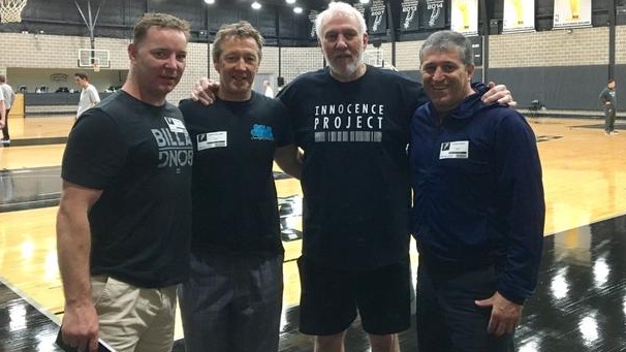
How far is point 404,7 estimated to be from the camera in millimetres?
31994

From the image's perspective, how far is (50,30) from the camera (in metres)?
29.4

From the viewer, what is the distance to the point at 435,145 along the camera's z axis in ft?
8.01

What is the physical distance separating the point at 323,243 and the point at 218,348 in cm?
66

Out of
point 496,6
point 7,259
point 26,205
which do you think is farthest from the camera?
point 496,6

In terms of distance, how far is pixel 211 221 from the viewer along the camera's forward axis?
260 centimetres

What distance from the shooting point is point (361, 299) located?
2.90 metres

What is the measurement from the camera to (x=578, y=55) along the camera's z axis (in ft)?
85.1

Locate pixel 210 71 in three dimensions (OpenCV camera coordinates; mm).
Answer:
(-5659, -5747, 33587)

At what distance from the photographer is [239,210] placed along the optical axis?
2589 millimetres

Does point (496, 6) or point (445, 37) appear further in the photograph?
point (496, 6)

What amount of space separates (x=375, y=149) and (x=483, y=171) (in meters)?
0.60

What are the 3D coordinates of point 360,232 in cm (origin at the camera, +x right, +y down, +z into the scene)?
(22, 26, 278)

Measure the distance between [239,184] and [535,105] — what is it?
2720 centimetres

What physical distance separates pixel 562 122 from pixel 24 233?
21883 mm

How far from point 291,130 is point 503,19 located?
27.3 m

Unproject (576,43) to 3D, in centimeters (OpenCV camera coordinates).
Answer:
(1131, -567, 2592)

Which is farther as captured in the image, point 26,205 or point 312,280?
point 26,205

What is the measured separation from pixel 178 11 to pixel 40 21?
22.5ft

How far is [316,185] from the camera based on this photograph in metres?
2.83

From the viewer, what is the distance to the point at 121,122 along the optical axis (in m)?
2.16

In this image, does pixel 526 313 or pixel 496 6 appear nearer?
pixel 526 313

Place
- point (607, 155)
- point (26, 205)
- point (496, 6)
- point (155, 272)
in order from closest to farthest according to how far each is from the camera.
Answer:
1. point (155, 272)
2. point (26, 205)
3. point (607, 155)
4. point (496, 6)
